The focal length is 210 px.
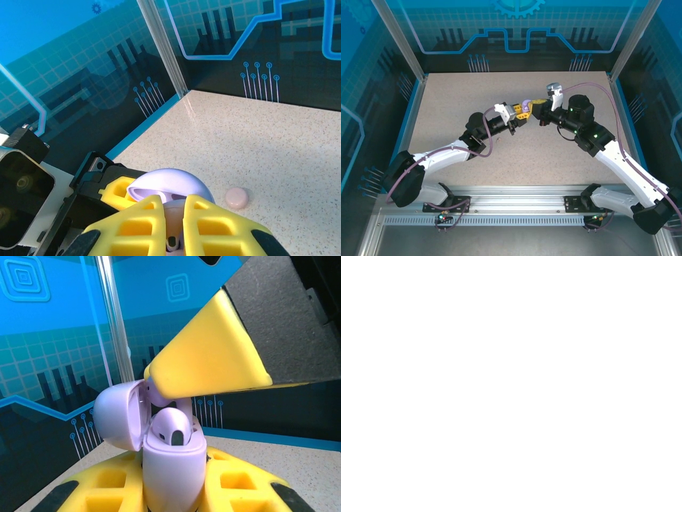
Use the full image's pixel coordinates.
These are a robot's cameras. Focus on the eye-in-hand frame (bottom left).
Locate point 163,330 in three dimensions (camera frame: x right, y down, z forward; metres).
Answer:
(-0.025, -0.181, 0.714)

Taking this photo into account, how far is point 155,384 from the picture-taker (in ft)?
0.255

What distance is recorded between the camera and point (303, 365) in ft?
0.219

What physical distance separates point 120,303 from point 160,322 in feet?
0.583

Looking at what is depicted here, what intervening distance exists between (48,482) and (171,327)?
0.588 meters

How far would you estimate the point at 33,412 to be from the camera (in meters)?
0.535

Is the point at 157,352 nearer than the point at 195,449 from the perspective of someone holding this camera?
No

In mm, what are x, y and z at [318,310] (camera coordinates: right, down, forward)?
(49, -24, 68)

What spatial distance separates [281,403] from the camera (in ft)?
2.010

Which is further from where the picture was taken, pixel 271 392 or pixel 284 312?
pixel 271 392

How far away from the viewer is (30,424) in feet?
1.734

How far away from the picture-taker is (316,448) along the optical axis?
0.554m

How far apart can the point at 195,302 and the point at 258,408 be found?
0.382m

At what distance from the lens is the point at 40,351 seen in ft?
1.813

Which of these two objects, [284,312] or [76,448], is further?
[76,448]

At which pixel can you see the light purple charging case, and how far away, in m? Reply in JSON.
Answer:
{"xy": [173, 470], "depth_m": 0.059}

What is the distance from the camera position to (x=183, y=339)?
70mm

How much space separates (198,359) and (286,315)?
0.031 m
